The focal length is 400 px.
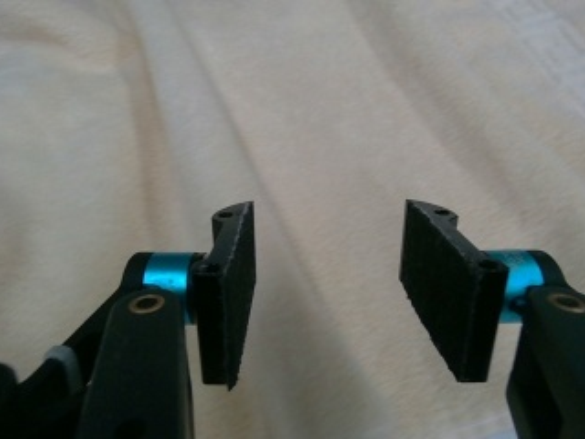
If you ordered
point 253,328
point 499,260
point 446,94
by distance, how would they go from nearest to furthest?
1. point 499,260
2. point 253,328
3. point 446,94

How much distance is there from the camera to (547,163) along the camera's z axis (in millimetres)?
208

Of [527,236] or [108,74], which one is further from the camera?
[108,74]

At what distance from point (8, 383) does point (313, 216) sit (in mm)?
150

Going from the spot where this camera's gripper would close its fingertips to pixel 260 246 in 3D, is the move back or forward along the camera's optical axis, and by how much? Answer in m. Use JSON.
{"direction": "forward", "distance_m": 0.073}

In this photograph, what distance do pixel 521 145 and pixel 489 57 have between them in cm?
7.4

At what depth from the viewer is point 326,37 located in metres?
0.266

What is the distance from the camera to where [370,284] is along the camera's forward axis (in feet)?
0.574

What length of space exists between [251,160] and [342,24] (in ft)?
0.434

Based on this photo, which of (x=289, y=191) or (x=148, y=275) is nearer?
(x=148, y=275)

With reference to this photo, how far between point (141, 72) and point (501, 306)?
24.8 cm

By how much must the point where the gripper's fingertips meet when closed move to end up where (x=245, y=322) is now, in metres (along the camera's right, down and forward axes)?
(-0.018, 0.017, -0.021)

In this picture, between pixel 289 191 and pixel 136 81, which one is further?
pixel 136 81

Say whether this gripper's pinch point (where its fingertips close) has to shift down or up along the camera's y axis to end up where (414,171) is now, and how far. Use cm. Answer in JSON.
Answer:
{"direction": "up", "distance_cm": 3.2}

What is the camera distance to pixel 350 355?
0.159 m

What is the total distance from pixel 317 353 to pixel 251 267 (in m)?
0.072

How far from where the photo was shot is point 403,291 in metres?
0.173

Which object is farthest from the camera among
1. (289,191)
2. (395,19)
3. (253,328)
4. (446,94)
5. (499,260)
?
(395,19)

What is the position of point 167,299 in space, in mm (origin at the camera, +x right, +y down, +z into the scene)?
(-22, 14, 69)

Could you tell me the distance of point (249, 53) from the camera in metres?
0.258

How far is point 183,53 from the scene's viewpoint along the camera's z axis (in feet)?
0.850

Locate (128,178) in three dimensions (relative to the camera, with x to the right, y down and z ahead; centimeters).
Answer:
(-8.6, -2.2, 20.7)

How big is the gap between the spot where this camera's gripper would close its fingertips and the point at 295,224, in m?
0.079

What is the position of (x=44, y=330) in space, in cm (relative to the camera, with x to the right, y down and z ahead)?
(-10.5, 4.7, 16.6)

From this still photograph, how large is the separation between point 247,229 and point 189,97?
164mm

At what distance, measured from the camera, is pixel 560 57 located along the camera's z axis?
0.828 feet

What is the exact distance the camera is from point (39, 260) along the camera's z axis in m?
0.182
